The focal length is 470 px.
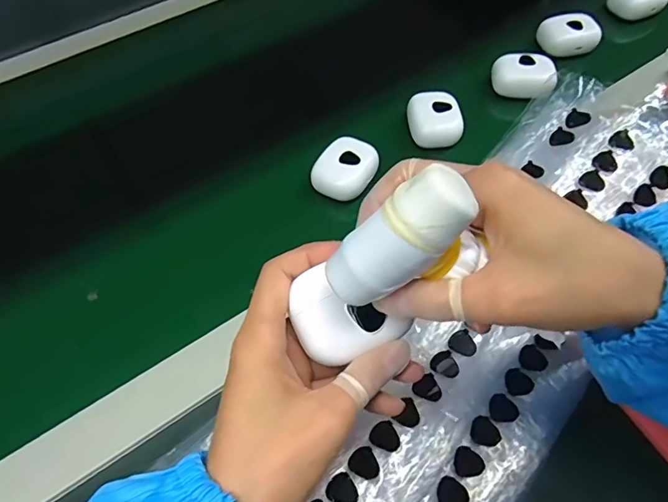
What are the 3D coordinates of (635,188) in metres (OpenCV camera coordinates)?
(0.217, -0.045, 0.337)

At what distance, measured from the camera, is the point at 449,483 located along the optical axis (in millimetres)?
265

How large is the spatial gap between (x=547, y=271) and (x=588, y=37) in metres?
0.42

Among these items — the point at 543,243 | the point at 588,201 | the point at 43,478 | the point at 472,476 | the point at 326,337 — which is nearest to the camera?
the point at 543,243

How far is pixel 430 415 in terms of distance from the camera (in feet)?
0.92

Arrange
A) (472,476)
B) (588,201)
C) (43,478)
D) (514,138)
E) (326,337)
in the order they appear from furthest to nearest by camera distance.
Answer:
(43,478)
(514,138)
(588,201)
(472,476)
(326,337)

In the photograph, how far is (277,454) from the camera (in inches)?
6.91

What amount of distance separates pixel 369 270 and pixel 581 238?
7.7 cm

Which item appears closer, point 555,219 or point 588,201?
point 555,219

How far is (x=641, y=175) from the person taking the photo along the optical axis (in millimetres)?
341

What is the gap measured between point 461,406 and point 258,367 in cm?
15.2

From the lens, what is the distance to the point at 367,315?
208 mm

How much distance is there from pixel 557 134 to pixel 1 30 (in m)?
0.87

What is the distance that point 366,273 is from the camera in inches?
6.78

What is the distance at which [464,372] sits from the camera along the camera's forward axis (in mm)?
295

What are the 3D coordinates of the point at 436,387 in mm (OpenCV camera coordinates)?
(63, 84, 290)

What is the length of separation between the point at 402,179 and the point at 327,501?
0.18 metres

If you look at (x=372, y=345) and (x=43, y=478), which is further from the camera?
(x=43, y=478)

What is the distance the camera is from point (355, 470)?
0.27 m

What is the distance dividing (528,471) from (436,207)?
202mm

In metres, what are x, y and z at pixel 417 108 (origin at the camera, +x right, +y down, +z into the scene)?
(0.076, -0.130, 0.429)

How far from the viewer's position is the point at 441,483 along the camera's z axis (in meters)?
0.26

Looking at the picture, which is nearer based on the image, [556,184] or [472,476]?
[472,476]
